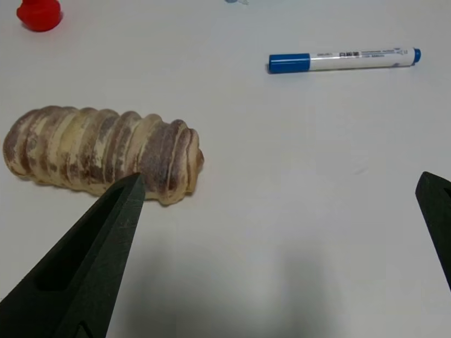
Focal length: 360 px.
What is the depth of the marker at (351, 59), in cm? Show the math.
True span ~ 15.1 cm
Edge pixels: (268, 64), (420, 56)
Span in the image = sqrt((420 - 268)**2 + (64 - 56)**2) = 152 px
Depth = focal length * true span / span in the image = 360 * 15.1 / 152 = 35.8 cm
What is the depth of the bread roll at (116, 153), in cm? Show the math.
True span ~ 14.8 cm
Edge pixels: (4, 138), (201, 165)
Span in the image = sqrt((201 - 4)**2 + (165 - 138)**2) = 199 px
Depth = focal length * true span / span in the image = 360 * 14.8 / 199 = 26.8 cm
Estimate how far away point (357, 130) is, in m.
0.310
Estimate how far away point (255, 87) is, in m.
0.344
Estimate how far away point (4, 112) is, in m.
0.332
